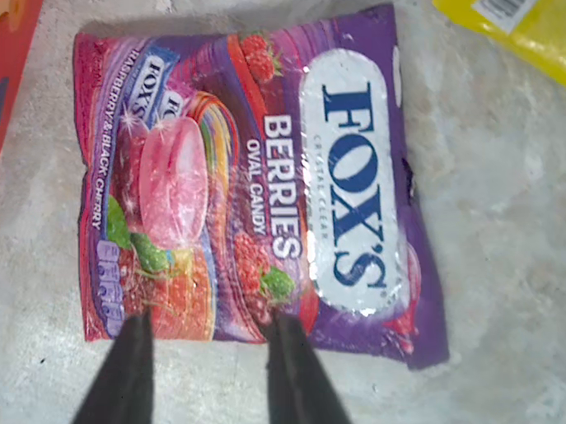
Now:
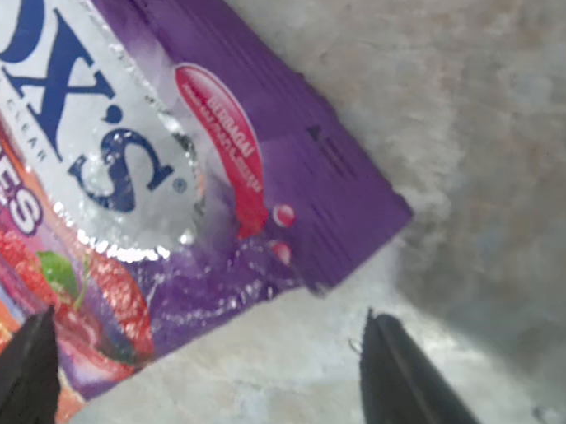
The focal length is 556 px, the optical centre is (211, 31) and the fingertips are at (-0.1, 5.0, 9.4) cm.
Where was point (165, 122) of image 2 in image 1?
[392, 265]
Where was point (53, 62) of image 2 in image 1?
[363, 206]
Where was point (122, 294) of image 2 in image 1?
[308, 312]
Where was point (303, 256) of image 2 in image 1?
[411, 351]
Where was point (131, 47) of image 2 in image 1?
[396, 224]
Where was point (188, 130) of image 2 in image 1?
[400, 275]
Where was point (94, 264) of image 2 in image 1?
[305, 293]
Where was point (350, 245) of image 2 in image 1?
[428, 357]
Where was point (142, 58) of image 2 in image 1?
[398, 232]
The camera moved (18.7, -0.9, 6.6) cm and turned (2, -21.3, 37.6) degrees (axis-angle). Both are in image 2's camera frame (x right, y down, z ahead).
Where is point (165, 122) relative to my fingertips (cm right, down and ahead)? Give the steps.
Same point in image 1: (392, 265)
Lens distortion: small
Without the rotation = (392, 265) rotated by (-2, 21.3, -37.6) degrees = (817, 70)
Parallax in x = 817 - 165 = 652 px
Pixels from centre = 817 - 211 = 606 px
Depth = (focal length * move right - pixels from centre * move ahead) / parallax = (556 * 18.7 - 606 * 6.6) / 652 = (10397.2 - 3999.6) / 652 = 6397.6 / 652 = 9.8 cm
Right of the camera = (x - centre x) * depth / focal length = (165 - 211) * 9.8 / 556 = -0.8 cm
Down from the camera = (y - centre y) * depth / focal length = (122 - 31) * 9.8 / 556 = 1.6 cm
From the fingertips = (right, down, depth) - fingertips = (-0.8, 1.6, 9.8) - (-0.1, 5.0, 9.4) = (-0.7, -3.4, 0.4) cm
Would the fingertips close on that exact spot? no
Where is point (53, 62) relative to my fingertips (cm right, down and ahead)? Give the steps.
Same point in image 1: (363, 206)
Lens distortion: small
Without the rotation = (363, 206) rotated by (-2, 21.3, -37.6) degrees = (722, 32)
Parallax in x = 722 - 53 = 669 px
Pixels from centre = 722 - 211 = 511 px
Depth = (focal length * move right - pixels from centre * move ahead) / parallax = (556 * 18.7 - 511 * 6.6) / 669 = (10397.2 - 3372.6) / 669 = 7024.6 / 669 = 10.5 cm
Right of the camera = (x - centre x) * depth / focal length = (53 - 211) * 10.5 / 556 = -3.0 cm
Down from the camera = (y - centre y) * depth / focal length = (62 - 31) * 10.5 / 556 = 0.6 cm
From the fingertips = (right, down, depth) - fingertips = (-3.0, 0.6, 10.5) - (-0.1, 5.0, 9.4) = (-2.9, -4.4, 1.1) cm
Would the fingertips close on that exact spot? no
